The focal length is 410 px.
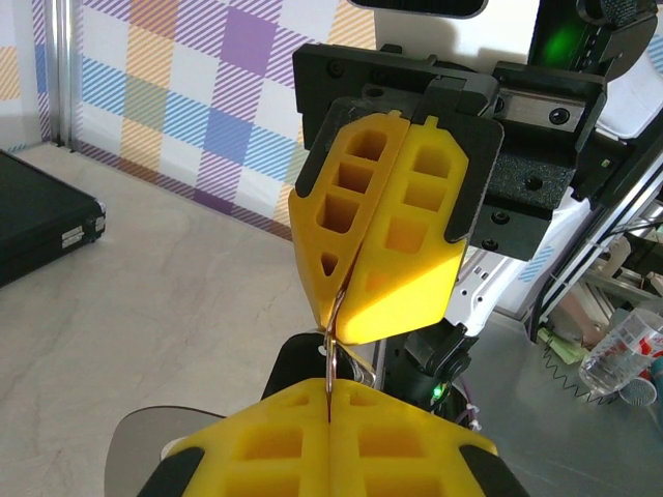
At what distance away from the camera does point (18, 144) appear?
0.765 metres

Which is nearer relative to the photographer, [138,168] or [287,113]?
[287,113]

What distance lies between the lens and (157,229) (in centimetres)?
68.3

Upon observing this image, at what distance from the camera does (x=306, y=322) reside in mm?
620

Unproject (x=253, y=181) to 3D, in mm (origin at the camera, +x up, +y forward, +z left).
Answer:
(139, 830, 147)

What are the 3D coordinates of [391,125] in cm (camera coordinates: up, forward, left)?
(3.6, 11.7, -1.9)

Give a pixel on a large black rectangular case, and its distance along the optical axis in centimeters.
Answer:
[31, 223], 50.0 centimeters

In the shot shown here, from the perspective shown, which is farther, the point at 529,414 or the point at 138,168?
the point at 138,168

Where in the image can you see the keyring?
(330, 337)

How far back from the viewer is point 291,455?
71mm

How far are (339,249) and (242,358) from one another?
0.458 m

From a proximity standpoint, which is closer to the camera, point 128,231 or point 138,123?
point 128,231

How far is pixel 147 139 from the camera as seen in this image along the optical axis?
0.833m

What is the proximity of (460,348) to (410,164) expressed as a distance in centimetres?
41.6

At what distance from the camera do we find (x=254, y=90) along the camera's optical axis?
74.1 centimetres

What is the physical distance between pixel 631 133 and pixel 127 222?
0.683m

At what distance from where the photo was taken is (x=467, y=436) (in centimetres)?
6.6

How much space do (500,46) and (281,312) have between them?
531mm

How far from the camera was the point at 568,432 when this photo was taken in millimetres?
610
